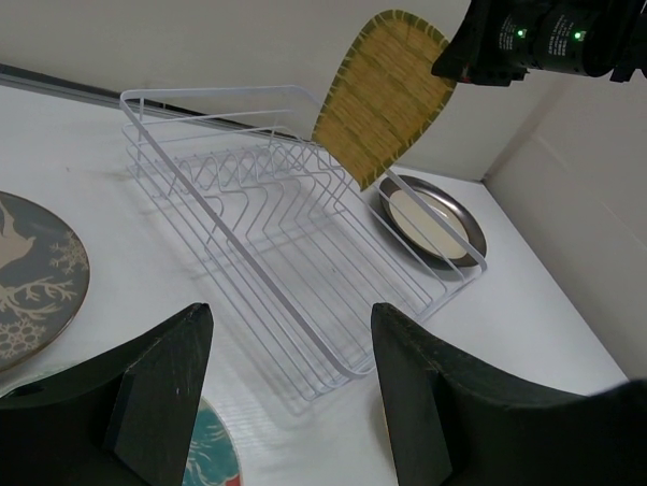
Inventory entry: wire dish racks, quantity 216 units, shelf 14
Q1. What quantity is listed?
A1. The listed quantity is 216 units.

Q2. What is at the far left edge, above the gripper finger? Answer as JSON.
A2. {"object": "grey plate with a bird and coral design"}

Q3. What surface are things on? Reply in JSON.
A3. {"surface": "white tabletop"}

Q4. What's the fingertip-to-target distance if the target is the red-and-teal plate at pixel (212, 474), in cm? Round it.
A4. 26 centimetres

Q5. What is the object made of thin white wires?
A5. A dish rack

